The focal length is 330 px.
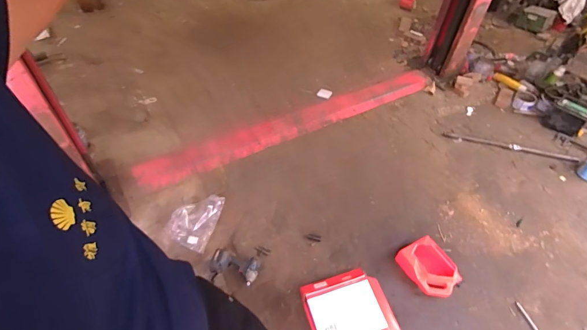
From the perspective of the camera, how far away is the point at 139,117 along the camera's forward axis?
241.0cm

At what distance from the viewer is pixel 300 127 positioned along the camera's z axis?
2310 mm

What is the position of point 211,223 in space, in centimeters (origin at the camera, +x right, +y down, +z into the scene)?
(-45.2, 32.1, 182.0)

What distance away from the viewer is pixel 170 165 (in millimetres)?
2101

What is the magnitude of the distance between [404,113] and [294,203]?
1148mm

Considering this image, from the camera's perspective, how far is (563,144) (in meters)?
2.215

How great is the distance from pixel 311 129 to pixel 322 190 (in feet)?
1.625

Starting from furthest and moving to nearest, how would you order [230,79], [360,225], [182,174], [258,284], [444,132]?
[230,79] → [444,132] → [182,174] → [360,225] → [258,284]

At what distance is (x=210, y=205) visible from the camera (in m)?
1.842

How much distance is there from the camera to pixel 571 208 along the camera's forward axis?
1.871 meters

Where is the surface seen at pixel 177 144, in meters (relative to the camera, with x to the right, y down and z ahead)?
(-0.791, -0.140, 2.265)

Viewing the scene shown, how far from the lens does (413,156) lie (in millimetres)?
2230

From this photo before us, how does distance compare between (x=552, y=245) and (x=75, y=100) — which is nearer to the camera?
(x=552, y=245)

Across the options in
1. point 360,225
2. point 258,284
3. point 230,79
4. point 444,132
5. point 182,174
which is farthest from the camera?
point 230,79

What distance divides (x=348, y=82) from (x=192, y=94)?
1.245 metres

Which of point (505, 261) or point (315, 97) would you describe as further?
point (315, 97)

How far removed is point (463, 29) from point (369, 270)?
6.279 feet

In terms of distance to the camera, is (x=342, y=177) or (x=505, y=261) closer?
(x=505, y=261)

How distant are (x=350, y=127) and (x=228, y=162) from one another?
86.3 cm

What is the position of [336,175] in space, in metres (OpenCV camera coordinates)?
(0.262, 0.068, 2.062)

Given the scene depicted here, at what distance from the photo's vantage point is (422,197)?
198.9 cm

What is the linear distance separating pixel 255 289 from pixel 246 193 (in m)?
0.586

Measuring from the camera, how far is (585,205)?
73.73 inches
